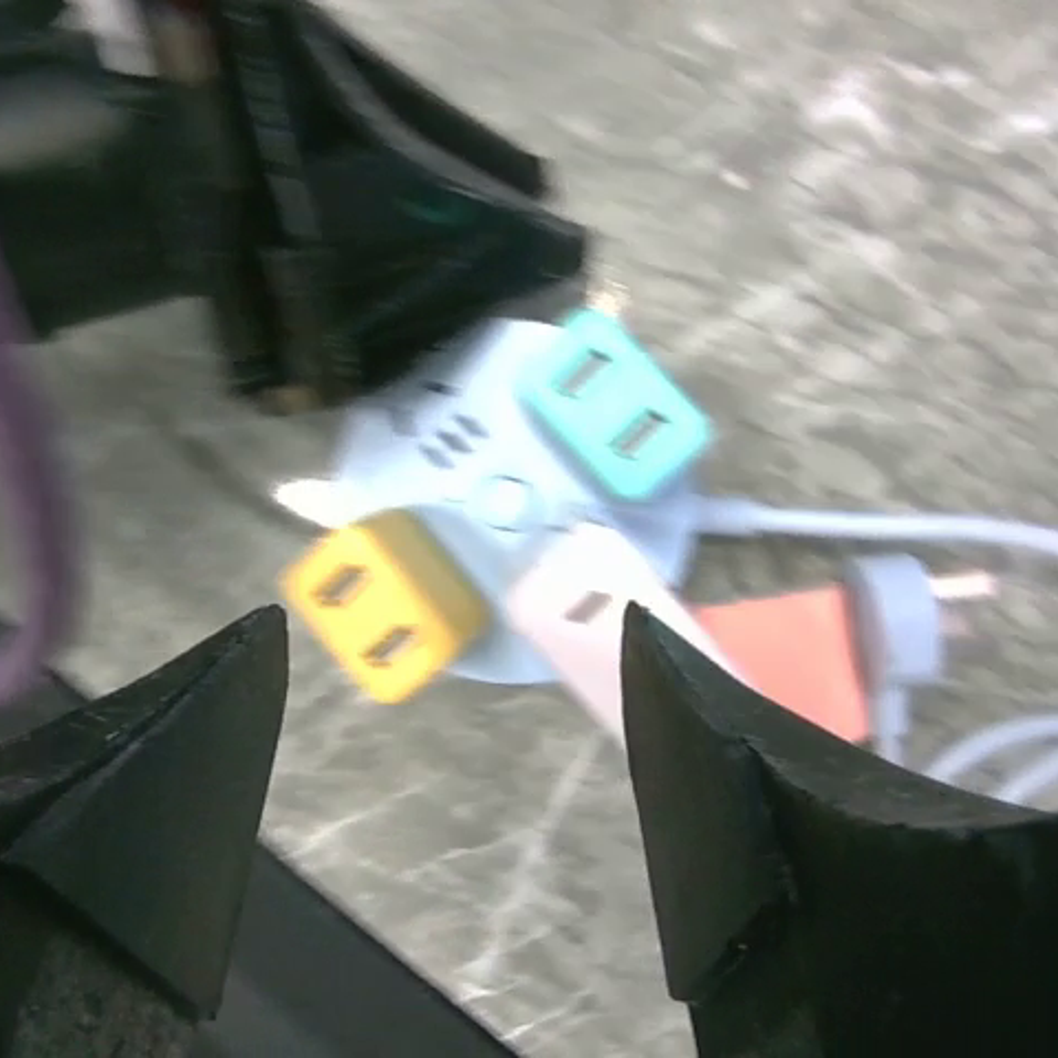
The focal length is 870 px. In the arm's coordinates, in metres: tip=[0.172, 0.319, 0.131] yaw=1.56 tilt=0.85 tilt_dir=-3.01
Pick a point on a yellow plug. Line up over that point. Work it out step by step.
Yellow plug: pixel (378, 589)
Spot straight below the gripper: (488, 601)
Gap right in the image ~ -0.026 m
Gap up in the image ~ 0.002 m
Image right, in the arm's axes = (cos(yaw), sin(yaw)) = (cos(1.56), sin(1.56)) = (0.011, 1.000)
Image up, in the arm's axes = (-sin(yaw), cos(yaw)) = (-1.000, 0.011)
Move = gap right * image right + gap up * image up = -0.026 * (0.011, 1.000) + 0.002 * (-1.000, 0.011) = (-0.002, -0.026) m
New position = tip + move = (0.172, 0.319) + (-0.002, -0.026) = (0.170, 0.293) m
Length of the move = sqrt((-0.002)**2 + (-0.026)**2) = 0.026 m
Lined up to begin with (within 0.02 m)? 0.026 >= 0.02, so no
